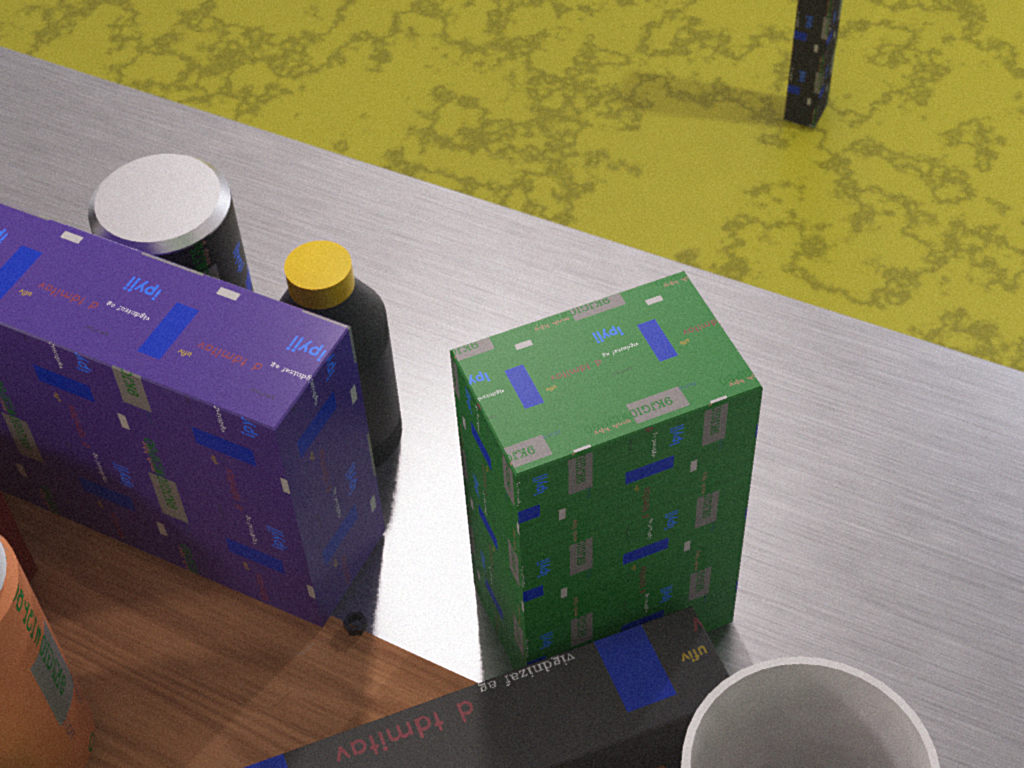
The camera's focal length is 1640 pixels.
the depth at the box @ (606, 468)? Tell me briefly.
609mm from the camera.
the depth at the nut @ (355, 617)? Tell me briefly.
745mm from the camera.
the depth at the spot at (9, 664)? Tell me briefly.
619mm from the camera.
the depth at the spot at (230, 605)? Tell me briefly.
755mm from the camera.
the depth at the spot at (918, 322)? Tell me briefly.
2045mm from the camera.
